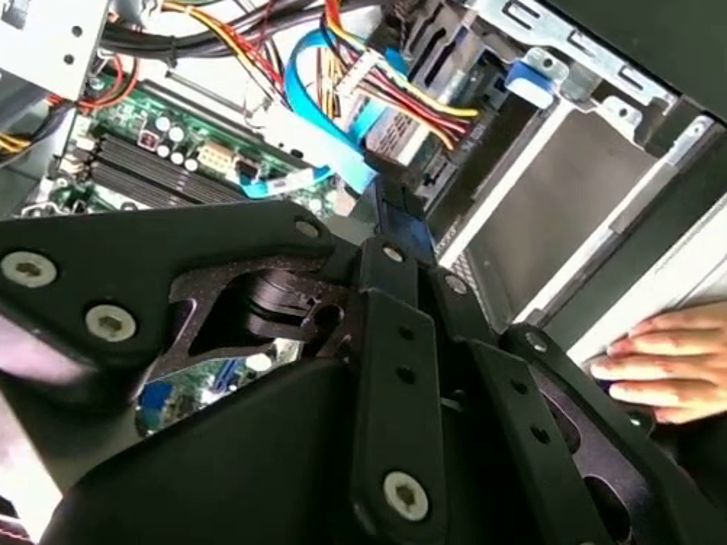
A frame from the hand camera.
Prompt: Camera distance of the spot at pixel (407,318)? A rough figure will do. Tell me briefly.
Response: 10 cm, roughly.

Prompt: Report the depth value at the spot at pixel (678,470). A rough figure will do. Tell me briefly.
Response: 10 cm.

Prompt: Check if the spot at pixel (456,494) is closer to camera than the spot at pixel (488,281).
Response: yep

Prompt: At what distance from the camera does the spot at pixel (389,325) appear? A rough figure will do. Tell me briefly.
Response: Somewhere near 9 cm.

